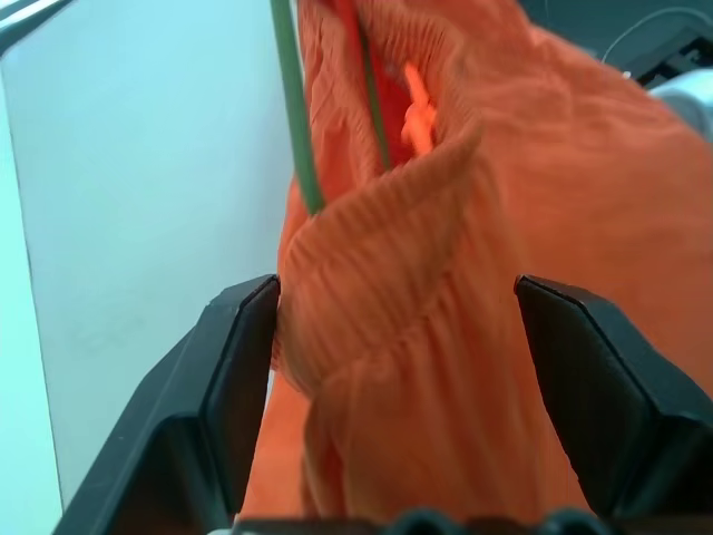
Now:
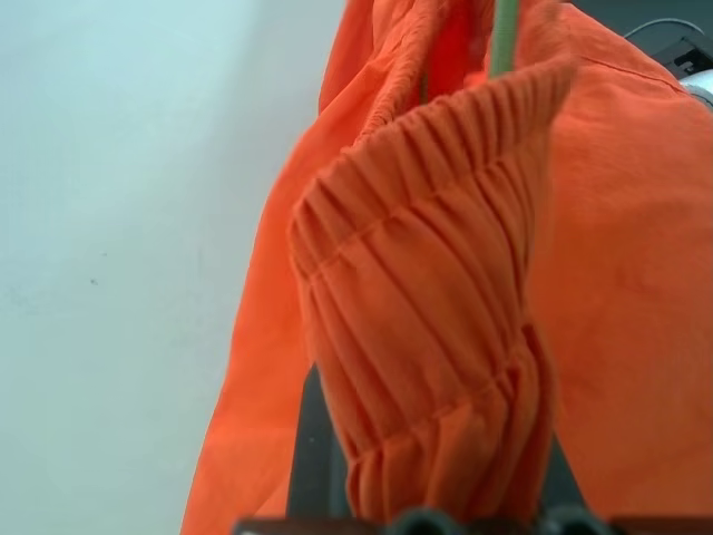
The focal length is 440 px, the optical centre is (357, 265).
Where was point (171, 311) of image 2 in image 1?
hidden
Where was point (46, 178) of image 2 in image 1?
[103, 234]
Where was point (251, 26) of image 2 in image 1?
[275, 78]
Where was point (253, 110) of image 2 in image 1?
[284, 157]
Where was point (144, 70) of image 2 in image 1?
[181, 128]
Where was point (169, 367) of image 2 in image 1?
hidden
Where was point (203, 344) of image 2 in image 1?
hidden
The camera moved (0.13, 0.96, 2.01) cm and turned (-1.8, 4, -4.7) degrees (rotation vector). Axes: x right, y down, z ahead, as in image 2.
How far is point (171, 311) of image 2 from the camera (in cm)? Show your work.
Same point in image 1: hidden, so can't triangulate
Depth: about 24.9 cm
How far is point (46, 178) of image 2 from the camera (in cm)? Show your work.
Same point in image 1: (103, 234)
Lens distortion: too large to triangulate
Depth: about 32.2 cm
